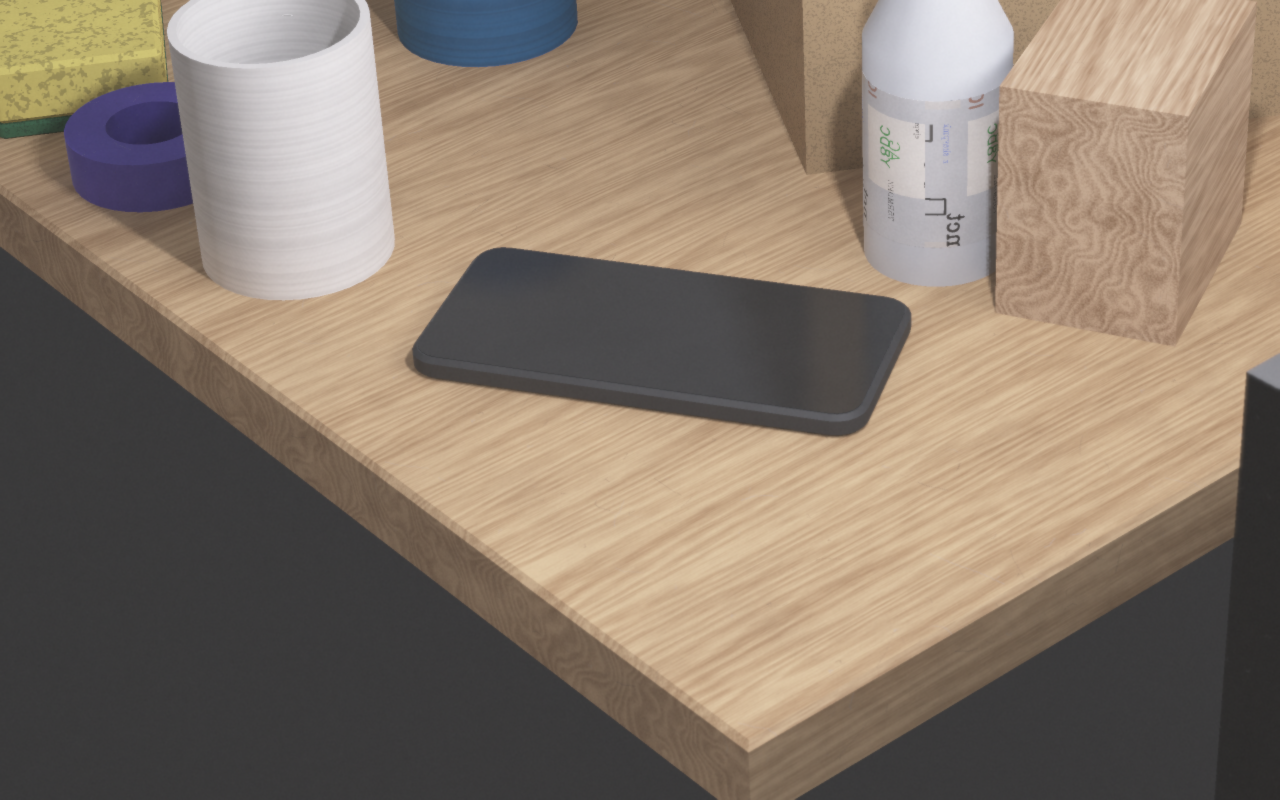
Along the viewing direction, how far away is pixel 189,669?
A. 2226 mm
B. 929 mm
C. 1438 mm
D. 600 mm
A
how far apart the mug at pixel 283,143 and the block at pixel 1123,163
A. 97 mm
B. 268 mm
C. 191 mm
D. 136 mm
B
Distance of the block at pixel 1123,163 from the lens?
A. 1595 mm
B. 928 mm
B
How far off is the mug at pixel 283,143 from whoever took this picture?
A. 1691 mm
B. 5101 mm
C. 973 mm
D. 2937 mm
C
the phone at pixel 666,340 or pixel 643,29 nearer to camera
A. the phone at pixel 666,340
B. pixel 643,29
A
